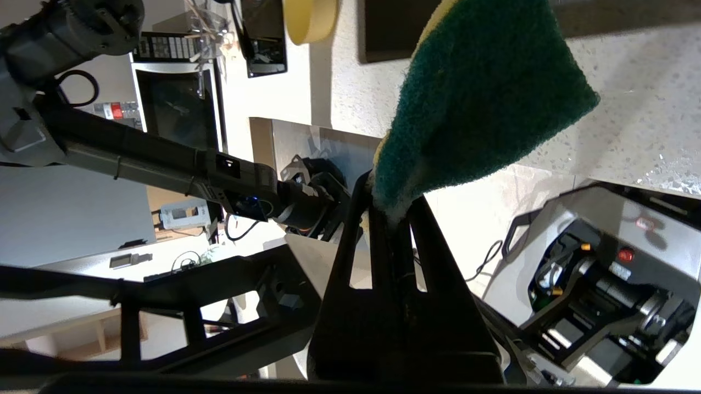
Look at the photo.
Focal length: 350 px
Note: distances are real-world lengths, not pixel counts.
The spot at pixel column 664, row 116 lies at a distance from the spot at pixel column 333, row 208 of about 21 inches.
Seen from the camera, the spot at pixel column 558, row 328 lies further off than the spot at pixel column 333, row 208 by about 7 inches.
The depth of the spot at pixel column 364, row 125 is 21 inches.
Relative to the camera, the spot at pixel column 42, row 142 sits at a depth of 16 inches.
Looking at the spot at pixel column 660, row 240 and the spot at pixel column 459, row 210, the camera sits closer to the spot at pixel column 660, row 240.
